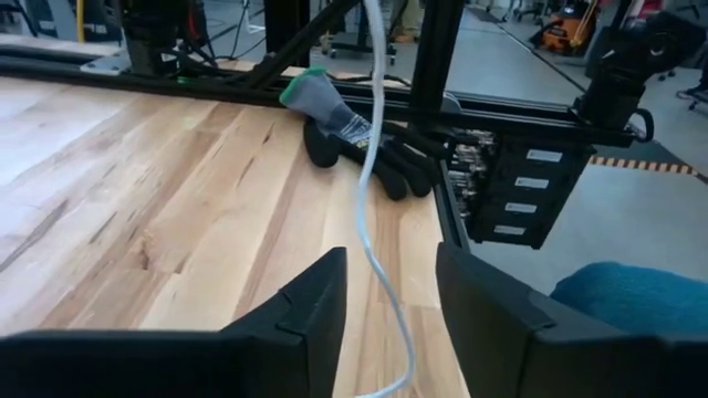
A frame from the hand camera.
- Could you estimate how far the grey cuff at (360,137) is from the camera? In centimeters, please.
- 39.1 cm.
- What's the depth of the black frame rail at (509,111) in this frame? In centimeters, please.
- That's 50.5 cm.
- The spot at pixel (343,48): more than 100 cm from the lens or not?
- yes
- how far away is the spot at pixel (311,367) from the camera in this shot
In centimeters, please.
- 6.6 cm from the camera.
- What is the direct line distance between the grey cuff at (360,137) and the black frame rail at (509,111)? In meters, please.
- About 0.248 m apart.
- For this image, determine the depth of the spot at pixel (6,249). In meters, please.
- It's about 0.236 m away.
